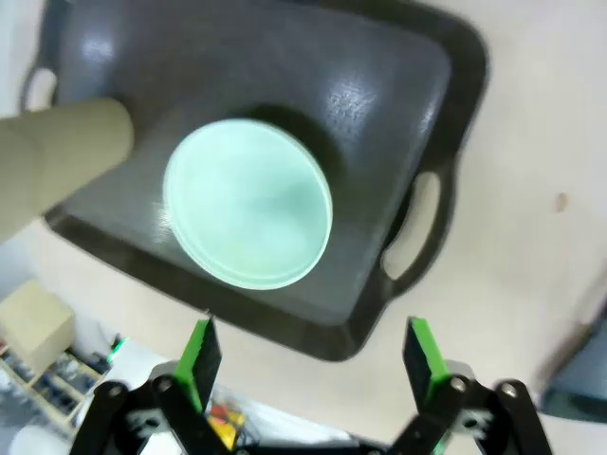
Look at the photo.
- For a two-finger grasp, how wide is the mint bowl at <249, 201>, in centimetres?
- 11.5 cm.
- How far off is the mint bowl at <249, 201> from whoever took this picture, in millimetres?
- 260 mm.
